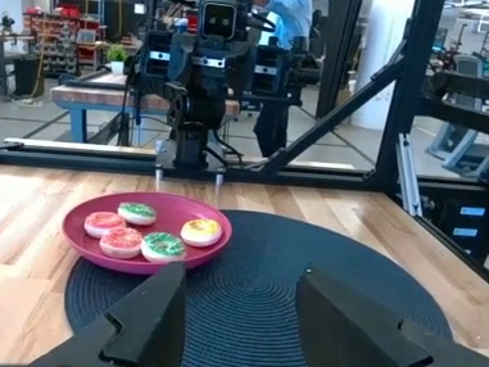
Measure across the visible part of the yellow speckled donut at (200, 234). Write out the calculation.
Real span ≈ 4.8 cm
Edge pixels: (181, 233), (221, 233)
Apparent span = 221 - 181 = 40 px
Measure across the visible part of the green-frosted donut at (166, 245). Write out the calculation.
Real span ≈ 4.1 cm
Edge pixels: (146, 244), (182, 244)
Apparent span = 182 - 146 = 36 px
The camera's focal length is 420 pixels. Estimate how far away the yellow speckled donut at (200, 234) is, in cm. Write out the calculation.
Distance = focal length · real span / apparent span = 420 · 4.8 / 40 = 50.4 cm
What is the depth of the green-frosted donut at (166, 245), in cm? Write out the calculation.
Distance = focal length · real span / apparent span = 420 · 4.1 / 36 = 47.8 cm
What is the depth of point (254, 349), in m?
0.360
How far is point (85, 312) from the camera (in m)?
0.385
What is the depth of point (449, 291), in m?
0.476
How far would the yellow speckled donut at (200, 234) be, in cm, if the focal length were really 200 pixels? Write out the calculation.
Distance = focal length · real span / apparent span = 200 · 4.8 / 40 = 24.0 cm
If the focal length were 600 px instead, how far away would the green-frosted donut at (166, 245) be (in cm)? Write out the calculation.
Distance = focal length · real span / apparent span = 600 · 4.1 / 36 = 68.3 cm
